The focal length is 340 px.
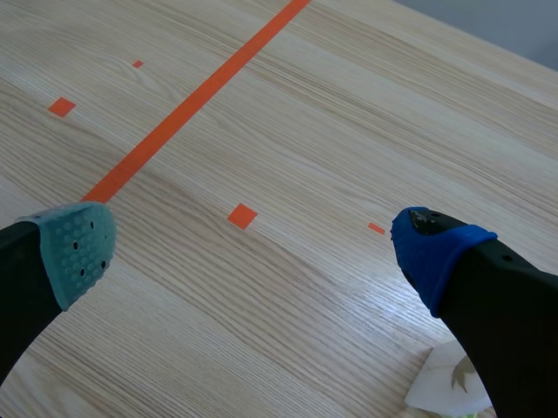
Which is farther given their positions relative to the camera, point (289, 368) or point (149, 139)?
point (149, 139)

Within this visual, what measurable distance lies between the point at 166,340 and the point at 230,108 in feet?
0.758

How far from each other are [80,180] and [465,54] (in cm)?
46.9

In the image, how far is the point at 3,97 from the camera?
33.6 cm

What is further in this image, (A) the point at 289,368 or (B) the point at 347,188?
(B) the point at 347,188

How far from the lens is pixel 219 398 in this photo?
0.785ft

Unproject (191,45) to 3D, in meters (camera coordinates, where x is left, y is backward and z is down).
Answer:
(0.108, -0.393, -0.188)

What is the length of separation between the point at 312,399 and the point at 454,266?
0.202 meters

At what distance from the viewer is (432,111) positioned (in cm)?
38.3

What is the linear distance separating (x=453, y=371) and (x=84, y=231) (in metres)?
0.230

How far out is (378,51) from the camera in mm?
420

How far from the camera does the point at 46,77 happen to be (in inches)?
13.86

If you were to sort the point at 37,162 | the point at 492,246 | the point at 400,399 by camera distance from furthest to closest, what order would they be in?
the point at 37,162
the point at 400,399
the point at 492,246

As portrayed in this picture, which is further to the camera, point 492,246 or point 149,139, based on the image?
point 149,139

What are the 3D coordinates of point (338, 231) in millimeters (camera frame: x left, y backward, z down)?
(-48, -306, 22)

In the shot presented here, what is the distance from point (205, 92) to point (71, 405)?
29.7 centimetres

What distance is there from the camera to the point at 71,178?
11.94 inches

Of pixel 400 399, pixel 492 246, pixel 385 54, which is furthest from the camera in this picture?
pixel 385 54

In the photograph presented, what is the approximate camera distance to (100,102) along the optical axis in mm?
344

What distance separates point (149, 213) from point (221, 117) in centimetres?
12.3

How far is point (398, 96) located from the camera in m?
0.389

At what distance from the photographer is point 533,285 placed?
0.065 meters

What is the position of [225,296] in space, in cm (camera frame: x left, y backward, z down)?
(4.7, -27.1, 7.1)
